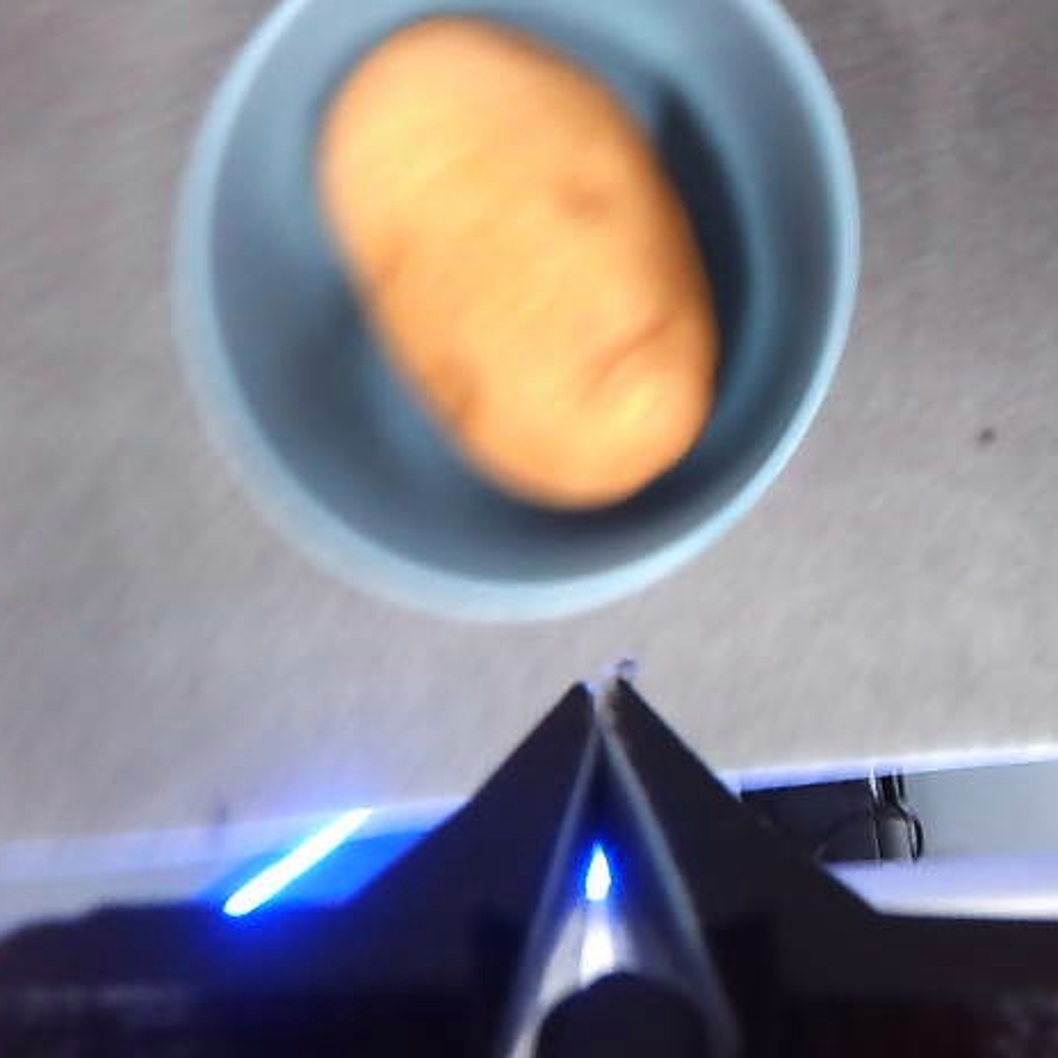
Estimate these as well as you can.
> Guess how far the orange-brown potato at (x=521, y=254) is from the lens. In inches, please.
The camera is 6.8 in from the orange-brown potato at (x=521, y=254).
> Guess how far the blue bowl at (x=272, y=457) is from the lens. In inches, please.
The camera is 7.6 in from the blue bowl at (x=272, y=457).
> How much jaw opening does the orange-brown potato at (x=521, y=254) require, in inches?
I'd estimate 2.4 in.
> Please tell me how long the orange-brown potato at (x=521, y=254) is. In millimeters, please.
Around 94 mm long.
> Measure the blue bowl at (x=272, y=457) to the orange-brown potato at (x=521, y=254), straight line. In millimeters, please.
About 62 mm apart.
